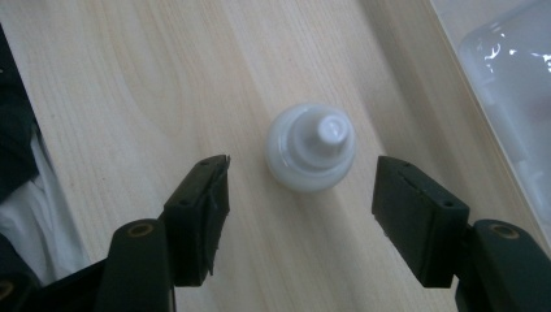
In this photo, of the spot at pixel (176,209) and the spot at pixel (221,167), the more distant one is the spot at pixel (221,167).
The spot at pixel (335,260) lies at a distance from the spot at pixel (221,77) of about 11 centimeters.
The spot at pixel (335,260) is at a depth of 14 centimeters.
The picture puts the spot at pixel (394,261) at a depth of 14 centimeters.
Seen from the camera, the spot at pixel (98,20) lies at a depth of 14 centimeters.
